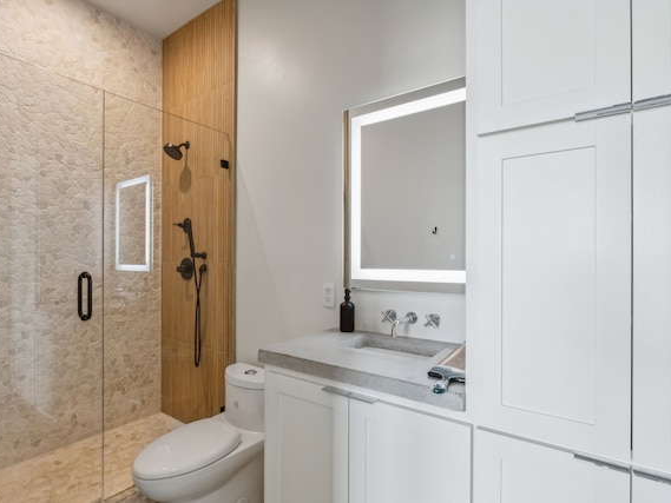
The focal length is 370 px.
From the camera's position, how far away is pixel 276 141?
2068 mm

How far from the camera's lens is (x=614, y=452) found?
2.61ft

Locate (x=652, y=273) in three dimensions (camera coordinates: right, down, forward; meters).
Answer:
(0.64, 0.05, 0.77)

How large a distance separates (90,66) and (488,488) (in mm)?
2949

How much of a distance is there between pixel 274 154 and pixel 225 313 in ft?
3.29

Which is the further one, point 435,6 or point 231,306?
point 231,306

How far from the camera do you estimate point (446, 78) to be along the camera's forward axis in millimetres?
1510

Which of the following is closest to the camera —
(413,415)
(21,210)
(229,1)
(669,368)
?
(669,368)

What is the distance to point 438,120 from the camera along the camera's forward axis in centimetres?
154

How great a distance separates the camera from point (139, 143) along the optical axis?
232 centimetres

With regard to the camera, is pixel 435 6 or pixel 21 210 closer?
pixel 435 6

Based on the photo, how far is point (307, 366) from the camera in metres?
1.25

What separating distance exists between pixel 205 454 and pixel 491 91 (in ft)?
5.51

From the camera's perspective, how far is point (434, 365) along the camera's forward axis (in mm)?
1158

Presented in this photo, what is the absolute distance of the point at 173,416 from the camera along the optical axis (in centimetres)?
241

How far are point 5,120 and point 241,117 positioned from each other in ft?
3.95

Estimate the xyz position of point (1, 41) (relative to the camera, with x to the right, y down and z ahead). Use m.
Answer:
(-1.79, -1.13, 1.93)

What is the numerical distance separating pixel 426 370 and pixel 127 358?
6.64 feet

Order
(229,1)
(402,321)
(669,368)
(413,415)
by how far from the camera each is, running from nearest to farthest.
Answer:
(669,368) < (413,415) < (402,321) < (229,1)

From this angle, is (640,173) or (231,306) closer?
(640,173)

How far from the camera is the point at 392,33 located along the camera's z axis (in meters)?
1.65

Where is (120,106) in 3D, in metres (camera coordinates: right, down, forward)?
(-1.33, -0.90, 2.26)

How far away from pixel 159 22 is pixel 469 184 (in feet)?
8.51
